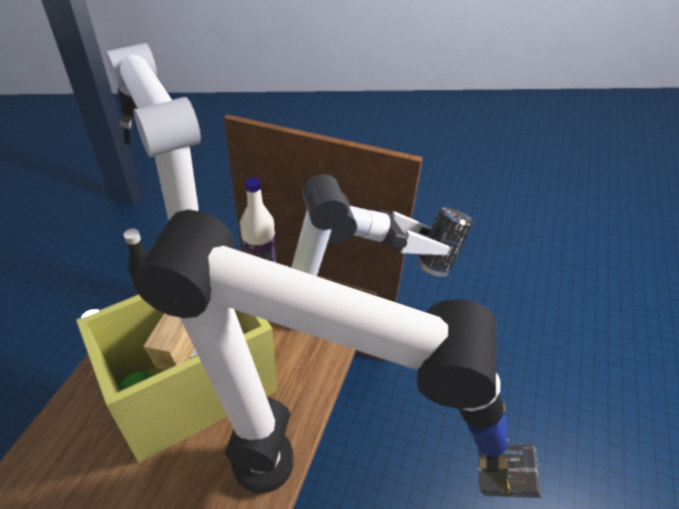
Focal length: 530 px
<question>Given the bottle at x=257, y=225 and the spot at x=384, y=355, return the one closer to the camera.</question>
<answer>I'd say the spot at x=384, y=355.</answer>
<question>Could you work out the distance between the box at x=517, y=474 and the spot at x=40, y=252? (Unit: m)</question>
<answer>Looks like 2.29 metres.</answer>
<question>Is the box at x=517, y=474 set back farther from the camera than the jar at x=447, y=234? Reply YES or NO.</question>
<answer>NO.</answer>
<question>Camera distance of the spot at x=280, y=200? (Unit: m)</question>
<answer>Its depth is about 1.63 metres.</answer>
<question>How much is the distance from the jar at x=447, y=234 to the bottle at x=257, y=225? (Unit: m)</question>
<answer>Looks like 0.41 metres.</answer>
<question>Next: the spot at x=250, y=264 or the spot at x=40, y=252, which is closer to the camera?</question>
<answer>The spot at x=250, y=264, I think.</answer>
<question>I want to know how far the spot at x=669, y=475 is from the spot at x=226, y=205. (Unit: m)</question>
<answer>~2.09 metres</answer>
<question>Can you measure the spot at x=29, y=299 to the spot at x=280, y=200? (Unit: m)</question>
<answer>It's about 1.30 metres.</answer>
